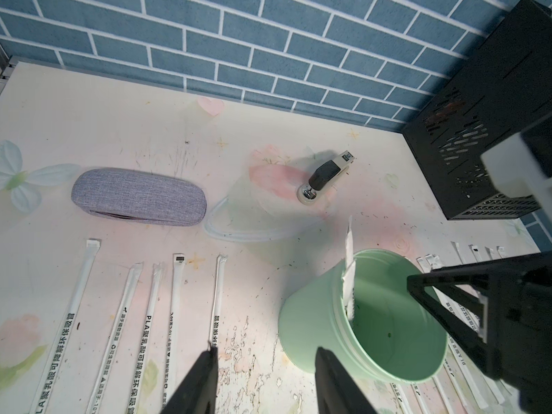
At what distance from the camera does the point at (103, 235) appear? 29.0 cm
At what distance from the camera does the point at (3, 357) appear? 20.8 cm
At what distance from the camera does the point at (290, 388) appear? 27.6 cm
